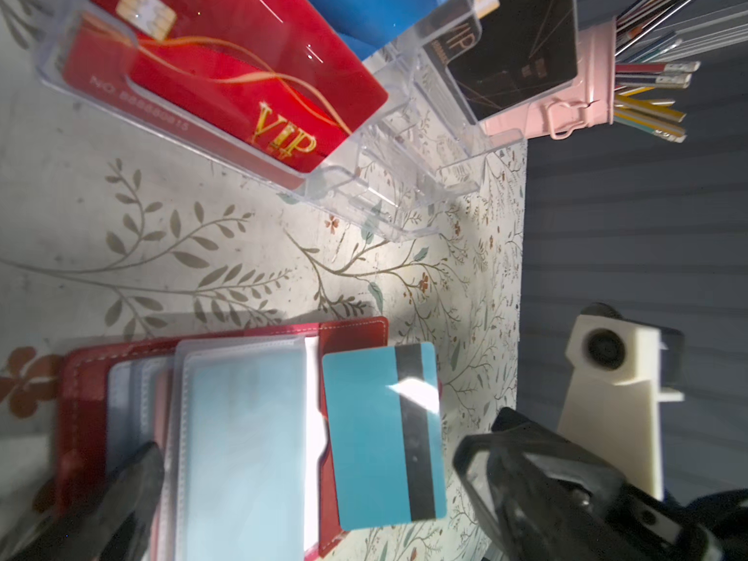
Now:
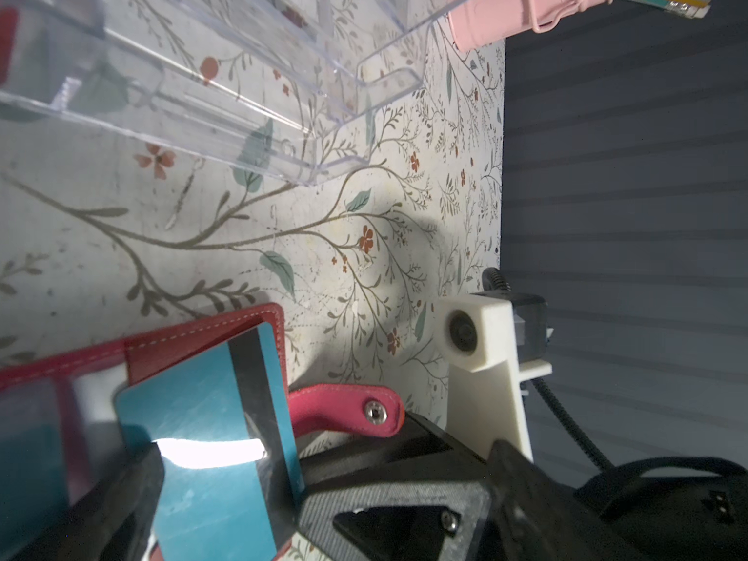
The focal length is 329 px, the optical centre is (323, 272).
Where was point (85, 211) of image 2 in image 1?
[305, 249]
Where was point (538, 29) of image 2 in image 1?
[555, 136]
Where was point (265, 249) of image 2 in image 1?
[370, 280]
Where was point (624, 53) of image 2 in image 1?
[630, 150]
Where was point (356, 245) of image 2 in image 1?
[418, 286]
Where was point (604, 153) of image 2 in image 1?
[614, 231]
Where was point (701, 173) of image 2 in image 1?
[701, 256]
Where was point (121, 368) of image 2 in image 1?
[317, 338]
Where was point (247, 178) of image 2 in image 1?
[366, 235]
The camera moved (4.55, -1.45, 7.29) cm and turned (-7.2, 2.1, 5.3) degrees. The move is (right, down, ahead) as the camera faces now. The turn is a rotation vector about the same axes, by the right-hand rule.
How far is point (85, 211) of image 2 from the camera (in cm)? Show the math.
In image 1: (305, 249)
Lens distortion: small
With the camera's turn undone = (305, 249) rotated by (7.2, -2.1, -5.3) degrees = (288, 209)
Shift in x = 288 - 85 = 203 px
Pixels from centre = 288 - 323 = -35 px
Depth = (focal length * move right - pixels from centre * move ahead) / shift = (329 * 4.55 - (-35) * 7.29) / 203 = (1496.95 - (-255.15)) / 203 = 1752.1 / 203 = 8.6 cm
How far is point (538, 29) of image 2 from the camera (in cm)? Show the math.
In image 1: (555, 136)
Lens distortion: small, but non-square pixels can throw off triangulation
Depth by eye: about 27.9 cm
